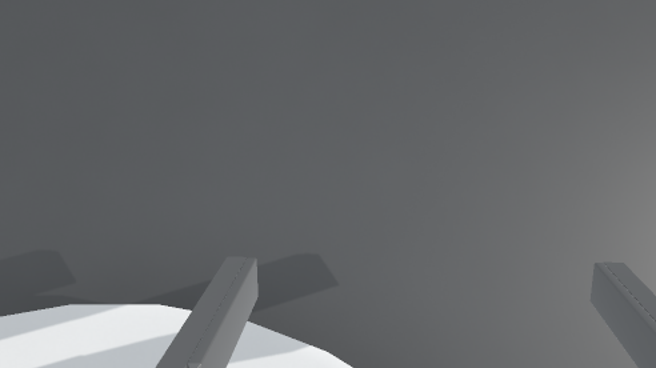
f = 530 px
The spot at (94, 11) is positioned to the gripper's left.
Ignoring sideways offset, the spot at (94, 11) is ahead of the fingertips along the gripper's pointing direction by 70 mm.
